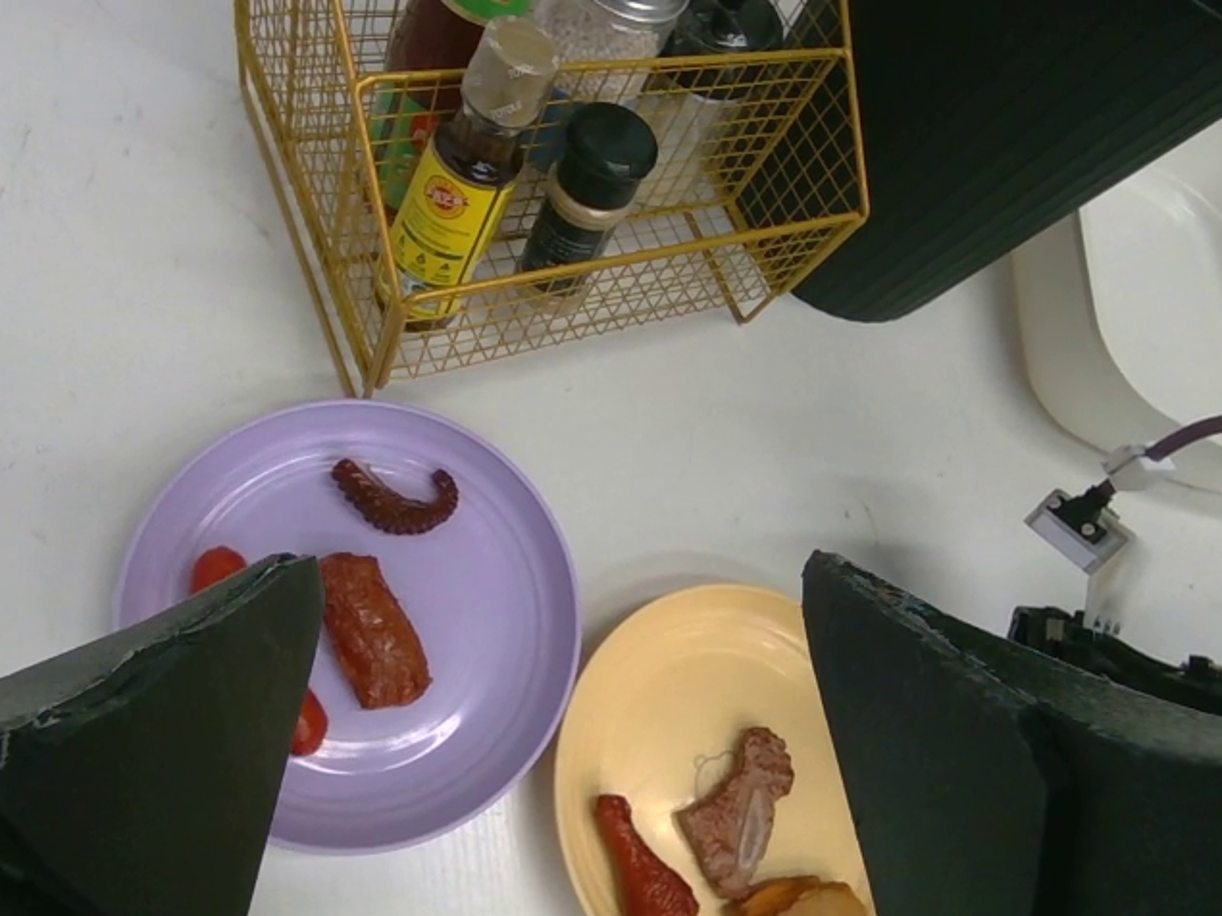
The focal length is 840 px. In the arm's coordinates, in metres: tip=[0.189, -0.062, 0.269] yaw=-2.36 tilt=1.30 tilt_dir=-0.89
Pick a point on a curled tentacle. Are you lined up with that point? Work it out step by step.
Curled tentacle: pixel (397, 501)
Where the gripper would land if lowered straight down: (375, 724)
Gap right in the image ≈ 0.000 m
Gap up in the image ≈ 0.103 m
Image right, in the arm's axes = (cos(yaw), sin(yaw)) = (cos(-2.36), sin(-2.36)) = (-0.710, -0.704)
Image up, in the arm's axes = (-sin(yaw), cos(yaw)) = (0.704, -0.710)
Move = gap right · image right + gap up · image up = 0.000 · (-0.710, -0.704) + 0.103 · (0.704, -0.710) = (0.073, -0.073) m
New position = tip + move = (0.189, -0.062) + (0.073, -0.073) = (0.262, -0.135) m
Distance to move = √(0.073² + (-0.073)²) = 0.103 m
Lined up (within 0.02 m)? 0.103 ≥ 0.02, so no
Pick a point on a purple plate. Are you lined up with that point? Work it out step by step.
Purple plate: pixel (491, 559)
Where the gripper would land if lowered straight down: (375, 724)
Gap right in the image ≈ 0.051 m
Gap up in the image ≈ 0.082 m
Image right, in the arm's axes = (cos(yaw), sin(yaw)) = (cos(-2.36), sin(-2.36)) = (-0.710, -0.704)
Image up, in the arm's axes = (-sin(yaw), cos(yaw)) = (0.704, -0.710)
Move = gap right · image right + gap up · image up = 0.051 · (-0.710, -0.704) + 0.082 · (0.704, -0.710) = (0.022, -0.094) m
New position = tip + move = (0.189, -0.062) + (0.022, -0.094) = (0.211, -0.156) m
Distance to move = √(0.022² + (-0.094)²) = 0.097 m
Lined up (within 0.02 m)? 0.097 ≥ 0.02, so no
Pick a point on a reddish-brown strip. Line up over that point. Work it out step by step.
Reddish-brown strip: pixel (378, 624)
Where the gripper would land if lowered straight down: (375, 724)
Gap right in the image ≈ -0.004 m
Gap up in the image ≈ 0.042 m
Image right, in the arm's axes = (cos(yaw), sin(yaw)) = (cos(-2.36), sin(-2.36)) = (-0.710, -0.704)
Image up, in the arm's axes = (-sin(yaw), cos(yaw)) = (0.704, -0.710)
Move = gap right · image right + gap up · image up = -0.004 · (-0.710, -0.704) + 0.042 · (0.704, -0.710) = (0.032, -0.027) m
New position = tip + move = (0.189, -0.062) + (0.032, -0.027) = (0.221, -0.089) m
Distance to move = √(0.032² + (-0.027)²) = 0.042 m
Lined up before the move (within 0.02 m)? 0.042 ≥ 0.02, so no
